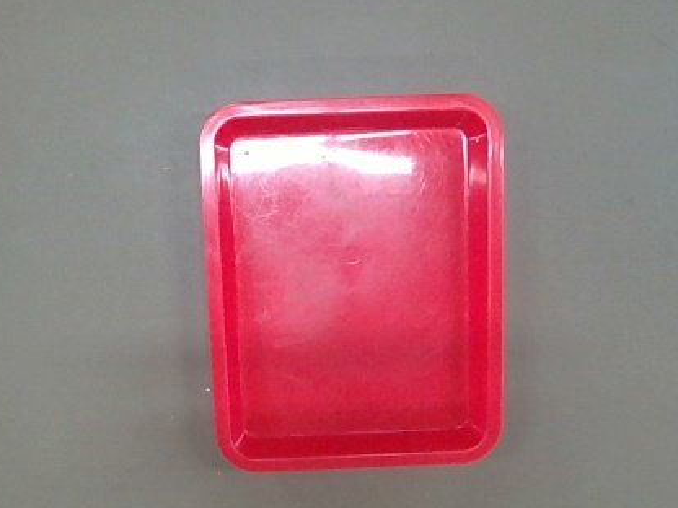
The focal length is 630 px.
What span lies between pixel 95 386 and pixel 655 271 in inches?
21.41

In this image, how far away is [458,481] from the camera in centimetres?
61.1

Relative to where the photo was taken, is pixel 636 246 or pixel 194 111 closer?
pixel 194 111

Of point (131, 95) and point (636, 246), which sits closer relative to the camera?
point (131, 95)

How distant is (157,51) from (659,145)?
46.6 cm

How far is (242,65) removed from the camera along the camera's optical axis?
57.8 cm

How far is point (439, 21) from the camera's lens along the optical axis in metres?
0.590

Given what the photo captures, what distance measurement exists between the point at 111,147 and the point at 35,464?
316mm

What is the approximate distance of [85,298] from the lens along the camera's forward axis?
1.890ft

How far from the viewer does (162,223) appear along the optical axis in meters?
0.579

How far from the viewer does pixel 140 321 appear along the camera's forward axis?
58.1 cm

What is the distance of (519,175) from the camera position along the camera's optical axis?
0.602m

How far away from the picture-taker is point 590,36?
60.1cm

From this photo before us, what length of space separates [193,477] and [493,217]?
0.374m

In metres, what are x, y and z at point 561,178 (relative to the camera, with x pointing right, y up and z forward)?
(0.204, 0.068, 0.605)

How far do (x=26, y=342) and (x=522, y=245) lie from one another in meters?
0.477

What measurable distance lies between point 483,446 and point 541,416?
0.244ft

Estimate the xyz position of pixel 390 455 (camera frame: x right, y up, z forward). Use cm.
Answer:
(4.7, -18.7, 57.6)

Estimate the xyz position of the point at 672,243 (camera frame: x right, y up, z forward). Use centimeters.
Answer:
(31.1, 0.8, 61.6)

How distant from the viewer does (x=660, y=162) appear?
0.611m
